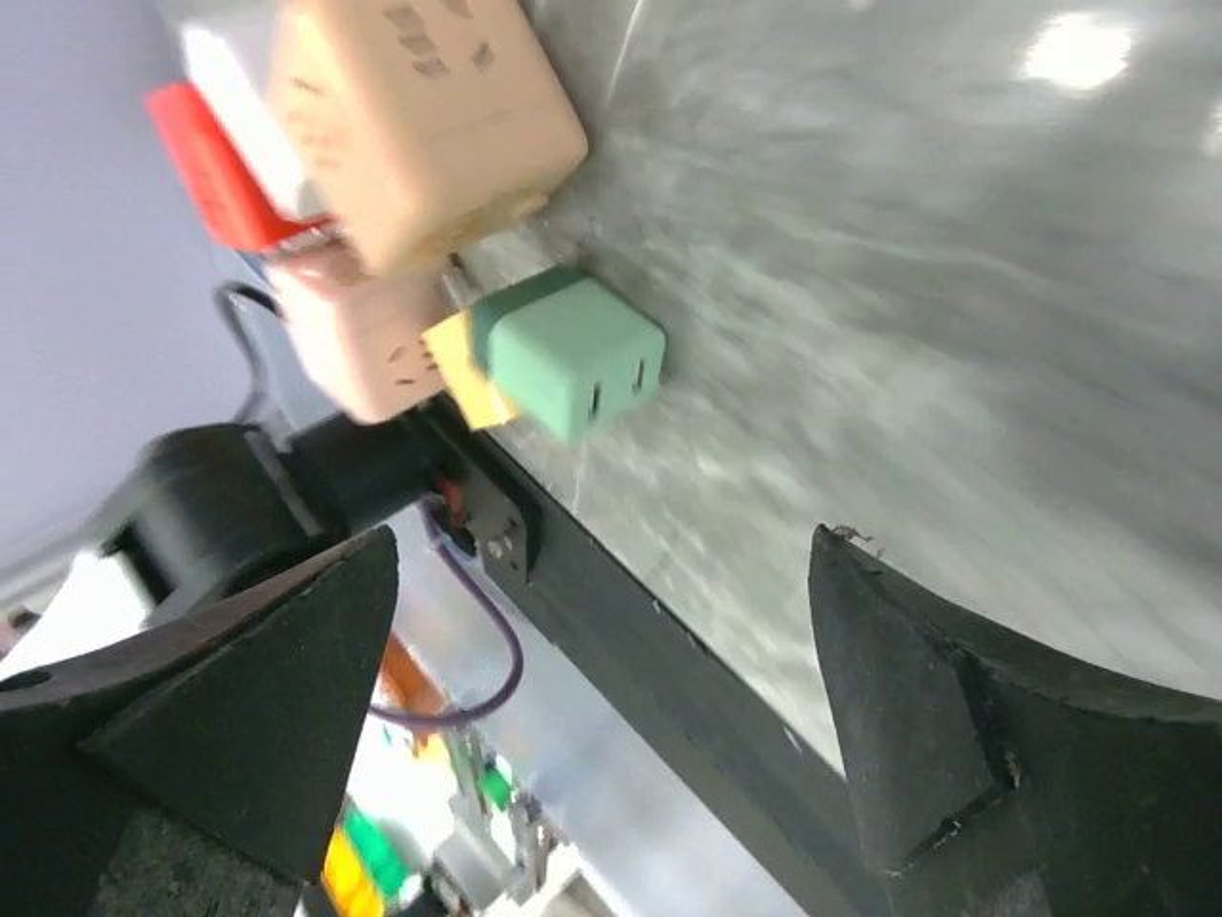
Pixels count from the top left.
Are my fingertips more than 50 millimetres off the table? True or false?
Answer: true
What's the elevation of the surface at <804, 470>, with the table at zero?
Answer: 0 millimetres
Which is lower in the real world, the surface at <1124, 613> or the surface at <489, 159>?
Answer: the surface at <1124, 613>
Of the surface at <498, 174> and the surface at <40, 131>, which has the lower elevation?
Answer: the surface at <498, 174>
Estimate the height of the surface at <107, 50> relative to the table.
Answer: 24 millimetres
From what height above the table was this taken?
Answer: 133 millimetres
